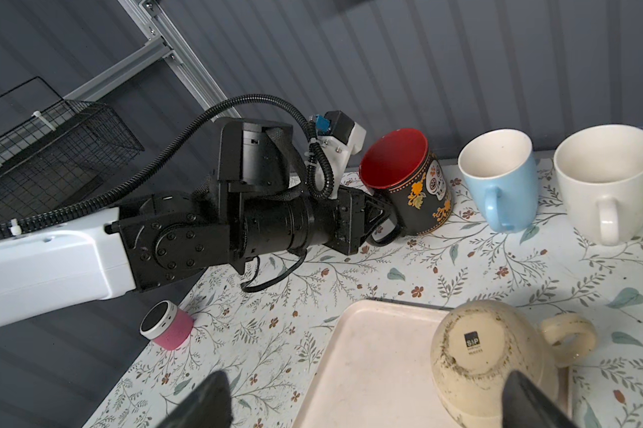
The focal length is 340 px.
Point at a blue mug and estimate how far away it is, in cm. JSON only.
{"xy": [495, 162], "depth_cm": 42.3}
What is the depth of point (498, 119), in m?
0.517
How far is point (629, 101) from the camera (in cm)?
42.0
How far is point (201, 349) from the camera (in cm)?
55.0
